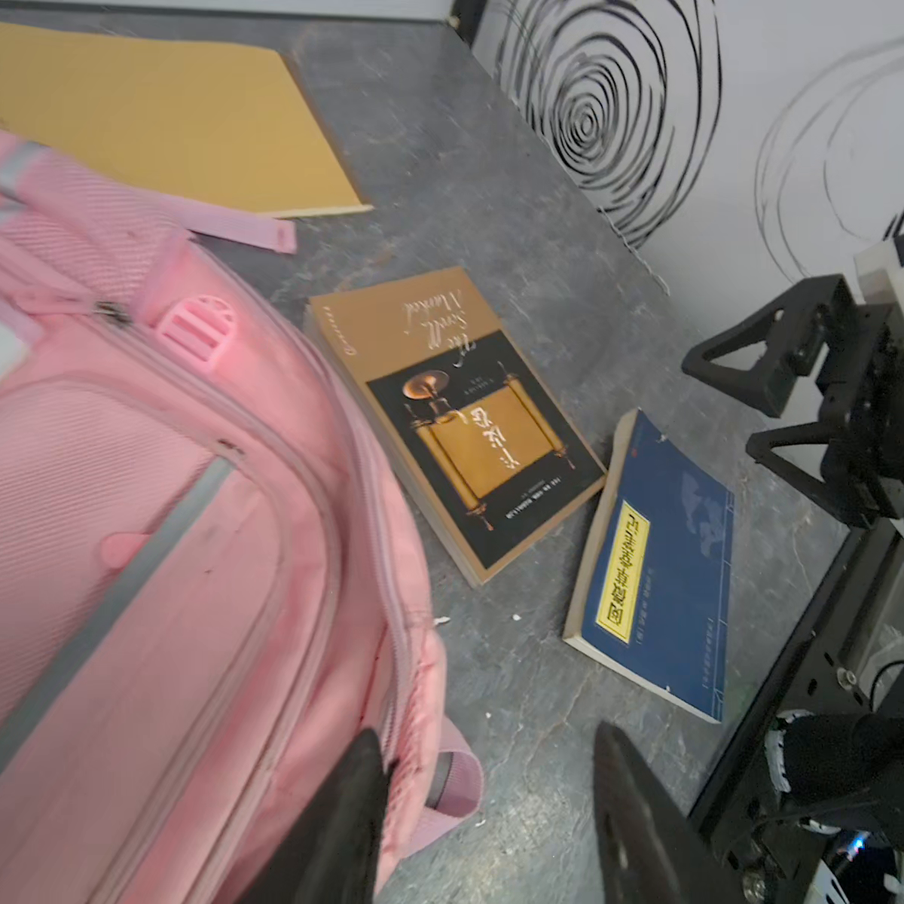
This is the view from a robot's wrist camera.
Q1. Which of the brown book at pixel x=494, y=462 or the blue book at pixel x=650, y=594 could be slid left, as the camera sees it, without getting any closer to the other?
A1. the brown book

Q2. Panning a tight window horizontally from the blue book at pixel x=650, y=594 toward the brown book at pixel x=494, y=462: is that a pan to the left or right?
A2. left

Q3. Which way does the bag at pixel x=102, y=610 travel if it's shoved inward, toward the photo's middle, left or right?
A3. right

